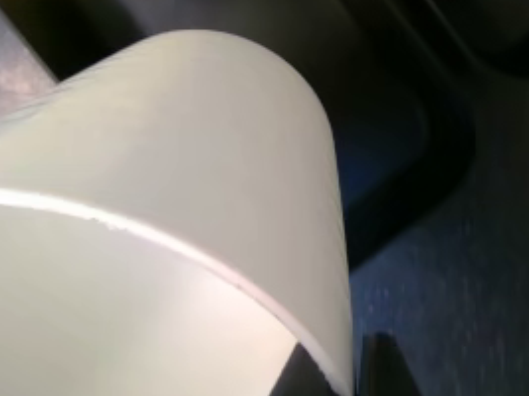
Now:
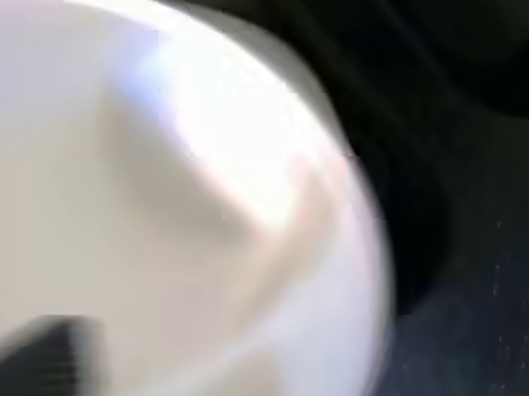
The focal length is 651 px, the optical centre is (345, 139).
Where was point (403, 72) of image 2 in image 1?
[432, 60]
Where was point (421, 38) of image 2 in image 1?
[445, 36]
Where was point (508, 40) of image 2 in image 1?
[509, 39]
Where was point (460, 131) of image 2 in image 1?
[473, 105]
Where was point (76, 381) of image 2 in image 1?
on the gripper
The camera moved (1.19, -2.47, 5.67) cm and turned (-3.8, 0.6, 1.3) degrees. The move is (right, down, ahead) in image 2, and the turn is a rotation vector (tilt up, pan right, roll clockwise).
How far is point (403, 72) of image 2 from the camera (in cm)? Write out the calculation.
Same point in image 1: (432, 60)
Lens distortion: small
With the camera's turn undone = (432, 60) rotated by (3.8, -0.6, -1.3) degrees = (424, 14)
Shift in y = 14 - 72 = -58 px
Pixels from centre = 14 - 139 = -125 px
Depth = (focal length * move down - pixels from centre * move ahead) / shift = (651 * (-2.47) - (-125) * 5.67) / (-58) = (-1607.97 - (-708.75)) / (-58) = -899.22 / (-58) = 15.5 cm
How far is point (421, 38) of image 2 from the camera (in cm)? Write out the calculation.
Same point in image 1: (445, 36)
Lens distortion: small
With the camera's turn undone = (445, 36) rotated by (3.8, -0.6, -1.3) degrees = (436, -11)
Shift in y = -11 - 38 = -49 px
Pixels from centre = -11 - 139 = -150 px
Depth = (focal length * move down - pixels from centre * move ahead) / shift = (651 * (-2.47) - (-150) * 5.67) / (-49) = (-1607.97 - (-850.5)) / (-49) = -757.47 / (-49) = 15.5 cm
